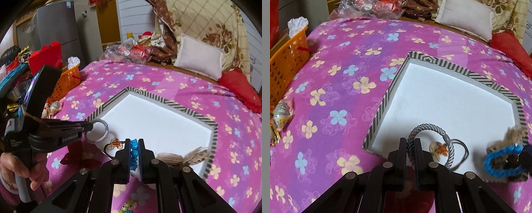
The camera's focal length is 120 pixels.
Q1. Which of the two, the pink floral bedspread @ (332, 94) or the surface at (466, 168), is further from the camera?
A: the surface at (466, 168)
B: the pink floral bedspread @ (332, 94)
A1. B

Q2. How far does the surface at (345, 162) lie from the point of view of this shot?
A: 6.4 inches
B: 4.1 inches
A2. A

Q3. Could you estimate how far the surface at (357, 163) is from the camera?
A: 1.3 inches
B: 2.9 inches
C: 14.1 inches
D: 6.4 inches
A3. D

Q4. Not the pixel distance, the real one: how far is the surface at (418, 85) from the pink floral bedspread @ (332, 94)?
A: 64.9 inches
B: 7.2 inches
C: 14.9 inches
D: 31.1 inches
A4. B

Q5. Which lies at a shorter distance from the camera: the surface at (364, 69) or the surface at (468, 161)?
A: the surface at (364, 69)
B: the surface at (468, 161)
A5. B

Q6. Estimate the true distance between the surface at (466, 168) and the surface at (468, 161). Answer in inches.
A6. 0.5 inches

Q7. Is it more than 4 inches from the camera to the surface at (418, 85)?
A: Yes
B: No
A7. A

